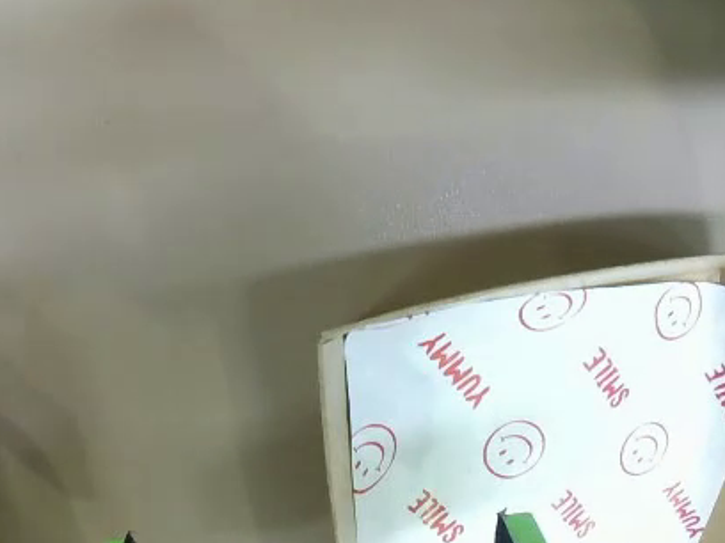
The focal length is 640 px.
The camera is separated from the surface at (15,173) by 131 mm.
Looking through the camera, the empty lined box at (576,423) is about 168 mm away.
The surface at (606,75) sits 152 mm from the camera.
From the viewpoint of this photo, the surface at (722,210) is 165 mm away.
